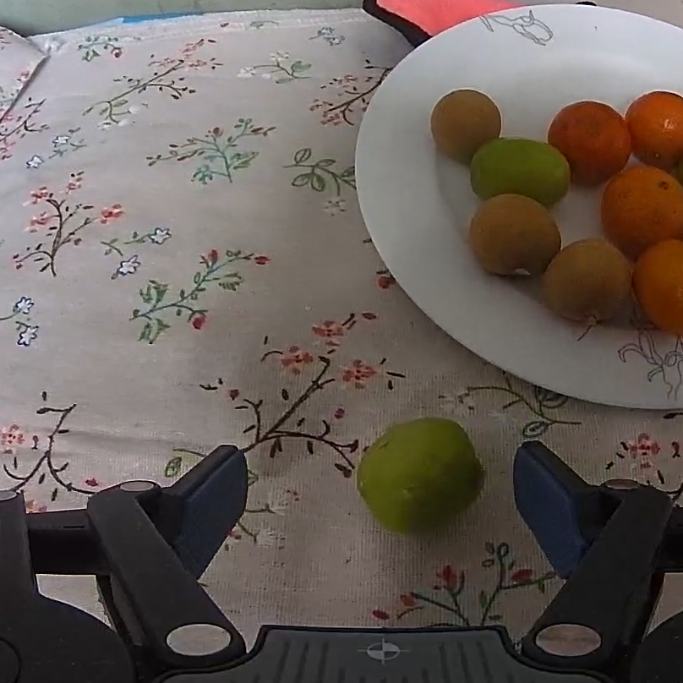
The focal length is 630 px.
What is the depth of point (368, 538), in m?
0.17
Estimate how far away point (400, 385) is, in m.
0.20
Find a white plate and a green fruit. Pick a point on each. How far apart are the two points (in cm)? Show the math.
White plate: at (537, 61), depth: about 26.9 cm
Green fruit: at (419, 473), depth: about 15.5 cm
Offset across the image: about 16.6 cm
Depth offset = 26.9 - 15.5 = 11.4 cm
Straight-line distance = sqrt(offset across the image^2 + depth offset^2) = sqrt(16.6^2 + 11.4^2) = 20.1 cm
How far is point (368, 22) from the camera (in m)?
0.34
